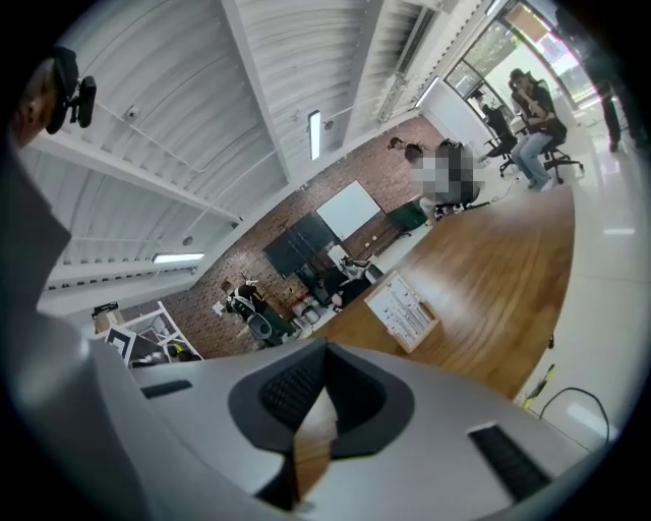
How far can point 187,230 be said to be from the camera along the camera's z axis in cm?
207.2

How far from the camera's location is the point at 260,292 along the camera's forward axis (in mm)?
3465

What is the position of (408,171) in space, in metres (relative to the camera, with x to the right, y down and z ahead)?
(2.267, -2.396, 3.566)

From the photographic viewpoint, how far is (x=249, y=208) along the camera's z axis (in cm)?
343.6

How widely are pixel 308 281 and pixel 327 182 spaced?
237.1 centimetres

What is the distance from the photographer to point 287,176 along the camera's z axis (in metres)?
3.17

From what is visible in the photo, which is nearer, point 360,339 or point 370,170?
point 360,339

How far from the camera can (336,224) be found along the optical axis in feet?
10.51

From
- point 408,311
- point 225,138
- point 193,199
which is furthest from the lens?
point 193,199

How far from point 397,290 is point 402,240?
3290 mm

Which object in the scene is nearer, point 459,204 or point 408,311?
point 408,311

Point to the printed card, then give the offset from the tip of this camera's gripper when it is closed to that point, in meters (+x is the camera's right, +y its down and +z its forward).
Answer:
(401, 308), offset (0.154, 0.043, 0.167)

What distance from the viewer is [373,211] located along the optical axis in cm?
320.9

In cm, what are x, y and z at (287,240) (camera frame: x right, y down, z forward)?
(-69.4, -34.5, 277.3)

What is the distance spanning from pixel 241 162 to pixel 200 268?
2906 millimetres

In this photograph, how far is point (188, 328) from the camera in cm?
340.5

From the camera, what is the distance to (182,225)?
216.7cm

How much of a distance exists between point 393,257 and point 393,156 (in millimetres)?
2995
